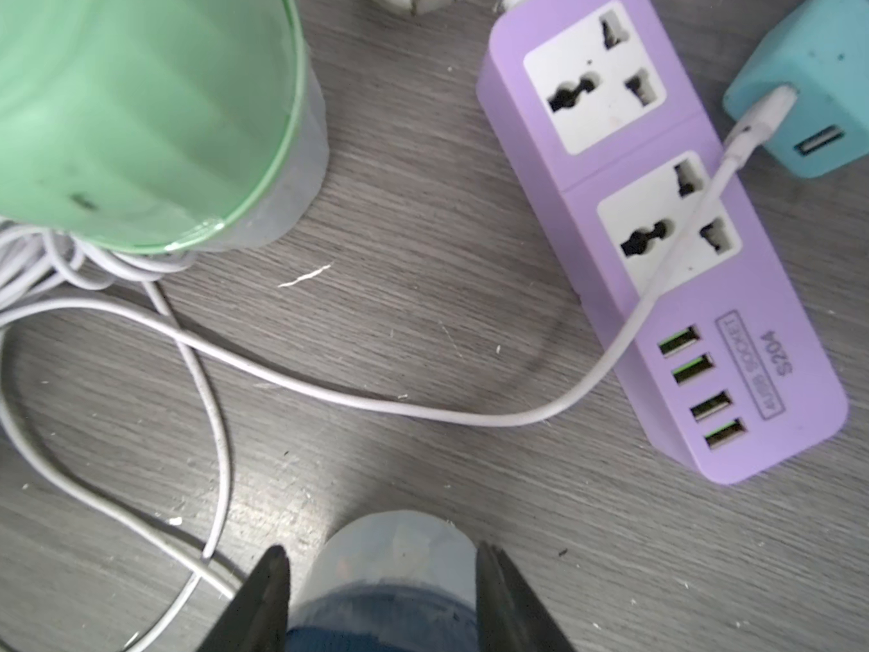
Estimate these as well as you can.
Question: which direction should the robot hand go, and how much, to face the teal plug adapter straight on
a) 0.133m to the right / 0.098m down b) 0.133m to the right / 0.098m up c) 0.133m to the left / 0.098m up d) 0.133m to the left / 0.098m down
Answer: b)

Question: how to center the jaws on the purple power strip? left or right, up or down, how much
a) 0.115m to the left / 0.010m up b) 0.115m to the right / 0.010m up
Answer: b)

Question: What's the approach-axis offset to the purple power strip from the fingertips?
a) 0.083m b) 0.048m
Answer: b)

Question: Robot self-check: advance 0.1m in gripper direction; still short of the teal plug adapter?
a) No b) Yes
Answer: a)

